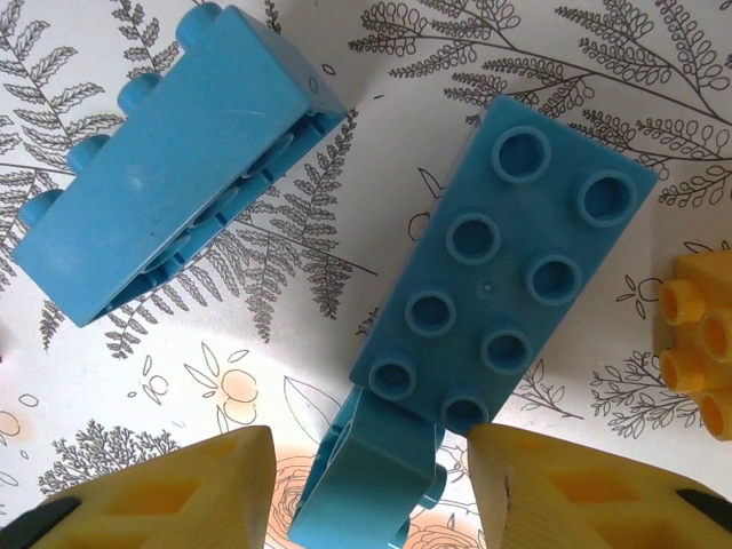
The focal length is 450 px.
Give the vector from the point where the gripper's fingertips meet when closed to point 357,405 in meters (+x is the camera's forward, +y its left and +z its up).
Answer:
(0.001, 0.004, 0.008)

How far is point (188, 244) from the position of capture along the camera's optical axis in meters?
0.11

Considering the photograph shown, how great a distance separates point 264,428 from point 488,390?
46 millimetres

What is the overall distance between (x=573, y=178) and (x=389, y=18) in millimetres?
50

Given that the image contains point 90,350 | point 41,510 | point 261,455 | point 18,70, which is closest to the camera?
point 41,510

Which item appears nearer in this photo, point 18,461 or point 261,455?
point 261,455

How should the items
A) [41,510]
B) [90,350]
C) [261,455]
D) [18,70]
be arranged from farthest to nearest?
[90,350] → [18,70] → [261,455] → [41,510]

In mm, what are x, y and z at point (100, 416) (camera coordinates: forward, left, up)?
(133, 81, -43)

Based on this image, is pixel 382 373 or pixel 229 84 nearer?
pixel 229 84

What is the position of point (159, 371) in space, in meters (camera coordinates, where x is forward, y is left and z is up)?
(0.125, 0.059, -0.027)

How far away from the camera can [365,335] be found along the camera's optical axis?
0.11 m

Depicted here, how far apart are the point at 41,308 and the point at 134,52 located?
0.07 metres

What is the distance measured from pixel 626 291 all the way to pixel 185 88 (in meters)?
0.10

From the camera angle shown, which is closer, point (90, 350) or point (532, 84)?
point (532, 84)

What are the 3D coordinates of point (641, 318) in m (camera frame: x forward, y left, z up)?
(0.102, -0.063, -0.010)

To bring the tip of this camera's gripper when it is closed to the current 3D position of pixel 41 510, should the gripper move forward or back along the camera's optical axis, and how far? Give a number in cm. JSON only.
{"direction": "back", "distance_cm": 3.2}

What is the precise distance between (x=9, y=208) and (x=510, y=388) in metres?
0.13

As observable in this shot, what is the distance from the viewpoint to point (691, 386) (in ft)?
0.30

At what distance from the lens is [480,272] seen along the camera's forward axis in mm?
84

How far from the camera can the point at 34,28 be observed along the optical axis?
0.334 ft

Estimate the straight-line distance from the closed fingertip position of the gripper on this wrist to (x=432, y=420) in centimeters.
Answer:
1.3

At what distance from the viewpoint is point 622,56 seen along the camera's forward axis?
87 mm

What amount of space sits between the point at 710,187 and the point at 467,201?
0.06 metres

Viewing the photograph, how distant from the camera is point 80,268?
8.2cm

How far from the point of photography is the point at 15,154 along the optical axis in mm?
112

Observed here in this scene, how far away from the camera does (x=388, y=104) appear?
9.6 centimetres

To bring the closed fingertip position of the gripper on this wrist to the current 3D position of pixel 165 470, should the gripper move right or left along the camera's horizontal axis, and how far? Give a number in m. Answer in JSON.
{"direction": "left", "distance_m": 0.034}
